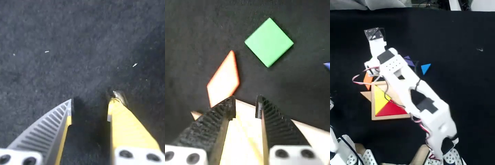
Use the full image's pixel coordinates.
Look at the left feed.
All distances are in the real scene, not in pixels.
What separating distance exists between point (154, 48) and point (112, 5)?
0.045m

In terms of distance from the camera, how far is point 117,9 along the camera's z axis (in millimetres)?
113

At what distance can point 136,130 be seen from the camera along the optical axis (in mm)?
89

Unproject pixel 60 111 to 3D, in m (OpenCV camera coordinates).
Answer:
(-0.015, 0.020, 0.108)

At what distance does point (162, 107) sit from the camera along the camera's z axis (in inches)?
5.21

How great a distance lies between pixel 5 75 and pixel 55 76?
0.037 metres

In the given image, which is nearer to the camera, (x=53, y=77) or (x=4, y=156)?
(x=4, y=156)

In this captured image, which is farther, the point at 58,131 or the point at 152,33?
the point at 152,33

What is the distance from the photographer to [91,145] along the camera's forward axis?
0.440 ft

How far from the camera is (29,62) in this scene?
0.383ft

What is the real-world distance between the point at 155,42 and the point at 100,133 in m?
0.085

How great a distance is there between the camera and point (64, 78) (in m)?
0.121

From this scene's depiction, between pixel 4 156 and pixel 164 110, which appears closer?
pixel 4 156

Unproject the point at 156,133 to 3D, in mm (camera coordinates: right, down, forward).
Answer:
(64, 44, 137)

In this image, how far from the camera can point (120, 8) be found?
4.47 inches

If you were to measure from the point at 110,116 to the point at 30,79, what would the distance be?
65mm

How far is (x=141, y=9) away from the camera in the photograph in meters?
0.115
